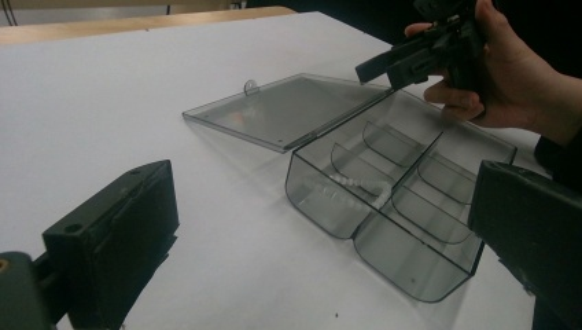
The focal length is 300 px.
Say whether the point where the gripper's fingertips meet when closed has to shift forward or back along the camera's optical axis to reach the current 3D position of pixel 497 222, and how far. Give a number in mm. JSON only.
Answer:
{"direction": "back", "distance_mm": 42}

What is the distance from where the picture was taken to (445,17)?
30.4 cm

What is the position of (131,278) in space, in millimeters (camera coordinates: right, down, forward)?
(-36, 26, 67)

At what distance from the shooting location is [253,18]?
22.71 inches

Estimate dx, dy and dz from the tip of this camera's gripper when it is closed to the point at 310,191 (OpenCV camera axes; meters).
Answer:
(0.004, 0.016, 0.091)

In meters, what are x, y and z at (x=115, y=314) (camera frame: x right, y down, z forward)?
(-0.037, 0.031, 0.062)

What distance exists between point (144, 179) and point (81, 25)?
475 millimetres

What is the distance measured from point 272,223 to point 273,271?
0.118ft

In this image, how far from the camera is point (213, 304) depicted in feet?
0.519

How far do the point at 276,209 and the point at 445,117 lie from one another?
239 mm

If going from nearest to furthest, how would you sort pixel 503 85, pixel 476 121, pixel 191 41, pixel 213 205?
pixel 213 205 → pixel 503 85 → pixel 476 121 → pixel 191 41

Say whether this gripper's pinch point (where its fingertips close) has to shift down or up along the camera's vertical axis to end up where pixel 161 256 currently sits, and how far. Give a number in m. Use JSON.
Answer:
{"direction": "down", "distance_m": 0.022}

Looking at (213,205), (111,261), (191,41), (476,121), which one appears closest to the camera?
(111,261)

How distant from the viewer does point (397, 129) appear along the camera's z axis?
0.333 meters

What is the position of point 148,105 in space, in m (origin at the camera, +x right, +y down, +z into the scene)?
(-0.134, -0.056, 0.279)

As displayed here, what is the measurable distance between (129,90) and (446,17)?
32.7 cm

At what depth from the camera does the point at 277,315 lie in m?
0.160

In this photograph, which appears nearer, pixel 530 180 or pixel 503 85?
pixel 530 180

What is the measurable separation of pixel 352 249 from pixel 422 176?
12.1 cm

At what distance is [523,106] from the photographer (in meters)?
0.308

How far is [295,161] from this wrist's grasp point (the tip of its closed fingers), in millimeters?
87

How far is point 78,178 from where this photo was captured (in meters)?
0.201

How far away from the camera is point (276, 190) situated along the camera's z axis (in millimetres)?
231

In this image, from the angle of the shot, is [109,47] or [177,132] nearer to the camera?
[177,132]

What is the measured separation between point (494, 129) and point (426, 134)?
0.139 metres

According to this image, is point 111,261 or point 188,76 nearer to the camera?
point 111,261

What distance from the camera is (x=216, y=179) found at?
227mm
